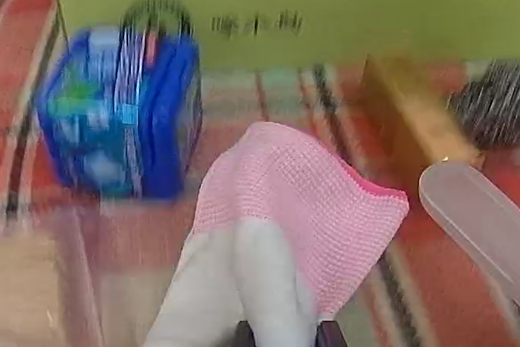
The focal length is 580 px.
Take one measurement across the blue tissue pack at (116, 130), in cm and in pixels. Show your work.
Real span ≈ 7.4 cm
Endpoints: (115, 199), (120, 27)
Apparent span = sqrt((120 - 115)^2 + (199 - 27)^2) = 172 px
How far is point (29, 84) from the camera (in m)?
0.293
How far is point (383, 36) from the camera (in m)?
0.306
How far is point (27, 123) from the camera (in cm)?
27.2
